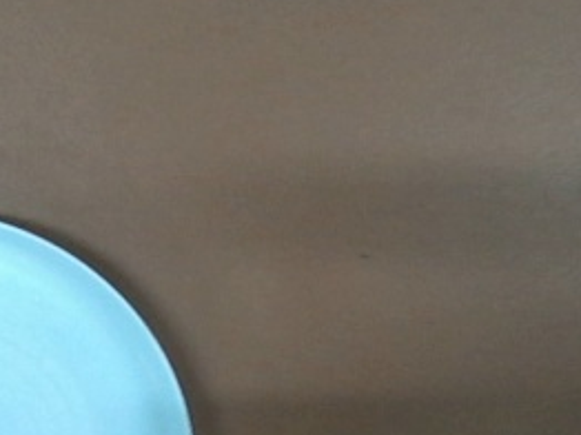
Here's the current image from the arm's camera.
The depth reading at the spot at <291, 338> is 318 mm.
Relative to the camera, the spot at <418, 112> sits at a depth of 322 mm.
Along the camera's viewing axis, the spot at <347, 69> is 317 mm out.
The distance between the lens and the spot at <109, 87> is 305 mm.
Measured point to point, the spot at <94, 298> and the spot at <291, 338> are 75 mm apart.
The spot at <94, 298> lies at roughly 294 mm from the camera.
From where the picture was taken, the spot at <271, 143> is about 314 mm away.
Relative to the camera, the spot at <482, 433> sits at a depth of 331 mm.
